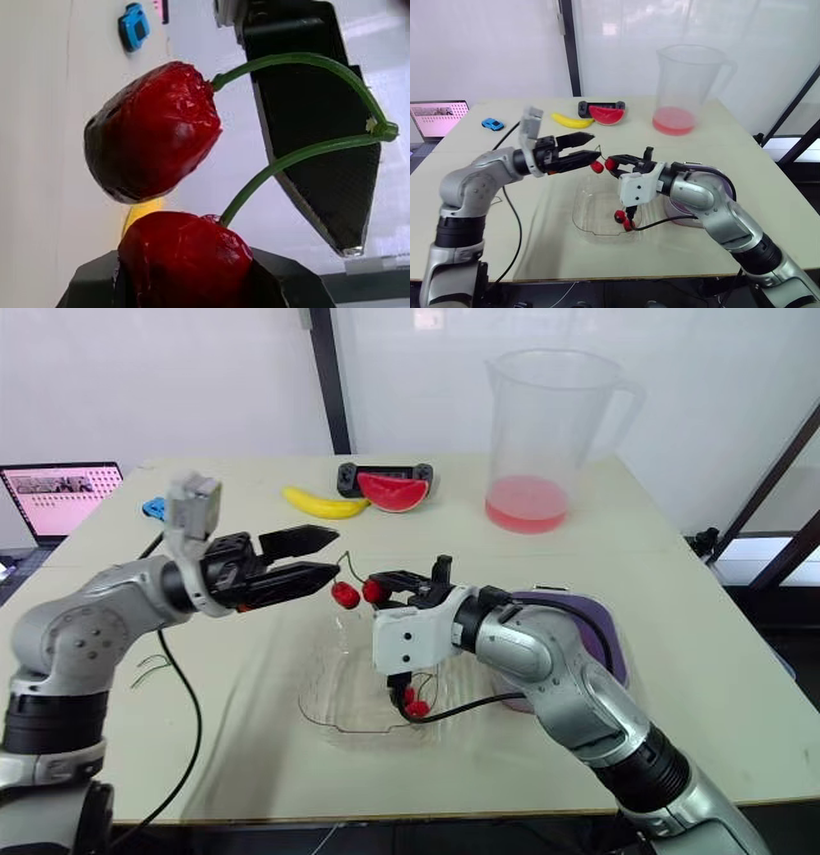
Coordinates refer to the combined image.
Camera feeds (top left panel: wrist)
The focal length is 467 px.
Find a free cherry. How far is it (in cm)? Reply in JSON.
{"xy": [152, 134], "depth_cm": 8.5}
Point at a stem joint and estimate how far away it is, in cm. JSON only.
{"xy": [389, 131], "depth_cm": 11.8}
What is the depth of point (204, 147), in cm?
8.9
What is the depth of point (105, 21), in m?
0.542
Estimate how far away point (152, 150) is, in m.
0.086
